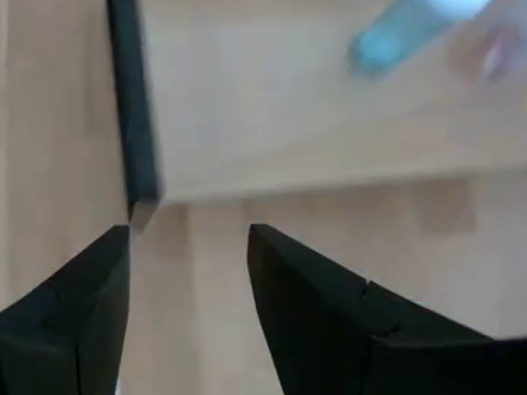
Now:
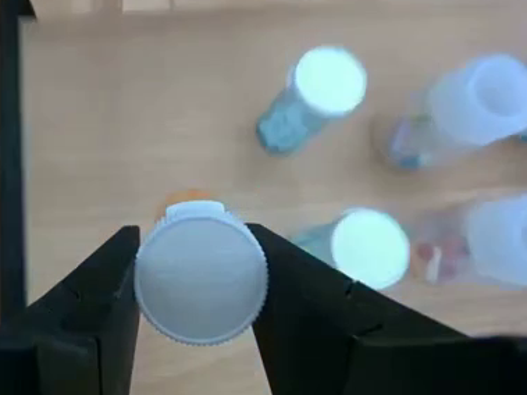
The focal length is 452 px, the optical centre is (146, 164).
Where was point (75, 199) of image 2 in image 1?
[165, 4]
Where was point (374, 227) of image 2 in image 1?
out of view
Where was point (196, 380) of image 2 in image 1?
[286, 154]
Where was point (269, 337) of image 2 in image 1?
on the gripper
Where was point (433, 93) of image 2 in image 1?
out of view
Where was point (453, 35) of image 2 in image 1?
out of view
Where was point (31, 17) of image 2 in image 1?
out of view
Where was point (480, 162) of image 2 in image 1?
out of view
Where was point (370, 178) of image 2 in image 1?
out of view
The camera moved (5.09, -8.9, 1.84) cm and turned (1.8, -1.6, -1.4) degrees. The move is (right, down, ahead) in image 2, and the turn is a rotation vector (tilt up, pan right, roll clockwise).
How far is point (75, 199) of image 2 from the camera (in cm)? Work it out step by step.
Same point in image 1: (165, 4)
Lens distortion: small
Without the rotation = (165, 4) rotated by (-1.8, 1.6, 1.4) degrees = (181, 20)
Disparity in y = 20 - 199 = -179 px
Pixels from centre = 20 - 164 = -144 px
Depth = (focal length * move down - pixels from centre * move ahead) / disparity = (452 * (-8.9) - (-144) * 1.84) / (-179) = (-4022.8 - (-264.96)) / (-179) = -3757.84 / (-179) = 21.0 cm
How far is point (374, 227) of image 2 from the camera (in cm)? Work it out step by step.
Same point in image 1: out of view, so can't triangulate
Estimated depth ≈ 14.9 cm
